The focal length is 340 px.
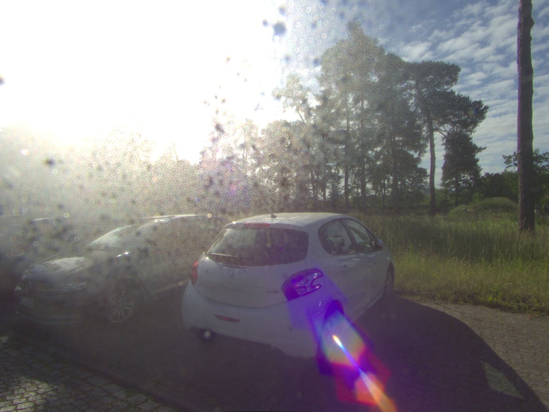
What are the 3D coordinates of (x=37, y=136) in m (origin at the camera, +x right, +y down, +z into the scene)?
(-12.76, -3.60, 17.57)

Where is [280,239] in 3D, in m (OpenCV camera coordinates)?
(0.06, 0.33, 3.47)

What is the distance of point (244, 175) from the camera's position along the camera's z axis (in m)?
56.6

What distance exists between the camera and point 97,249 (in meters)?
5.00

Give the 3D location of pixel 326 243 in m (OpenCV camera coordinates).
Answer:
(0.55, 0.39, 3.60)

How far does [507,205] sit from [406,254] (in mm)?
62758

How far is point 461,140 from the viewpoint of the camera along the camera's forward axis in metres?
43.3

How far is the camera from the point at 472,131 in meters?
41.9

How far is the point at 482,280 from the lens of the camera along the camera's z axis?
5.89 m

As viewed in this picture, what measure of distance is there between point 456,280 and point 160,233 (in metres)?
5.16

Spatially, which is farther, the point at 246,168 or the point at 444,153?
the point at 246,168

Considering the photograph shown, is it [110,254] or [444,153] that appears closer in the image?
[110,254]

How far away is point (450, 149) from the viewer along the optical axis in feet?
141

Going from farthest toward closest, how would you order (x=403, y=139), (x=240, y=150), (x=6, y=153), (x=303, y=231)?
(x=240, y=150) → (x=403, y=139) → (x=6, y=153) → (x=303, y=231)

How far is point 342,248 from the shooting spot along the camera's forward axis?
12.6ft

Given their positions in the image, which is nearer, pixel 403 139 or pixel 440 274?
pixel 440 274

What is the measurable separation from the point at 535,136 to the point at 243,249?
13.6 m

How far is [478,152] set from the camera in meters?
40.7

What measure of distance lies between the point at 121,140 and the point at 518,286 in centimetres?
3275

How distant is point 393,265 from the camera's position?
5749mm

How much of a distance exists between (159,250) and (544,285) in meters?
6.34

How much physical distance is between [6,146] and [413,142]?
1546 inches

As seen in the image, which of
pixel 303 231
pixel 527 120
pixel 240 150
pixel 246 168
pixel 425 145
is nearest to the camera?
pixel 303 231
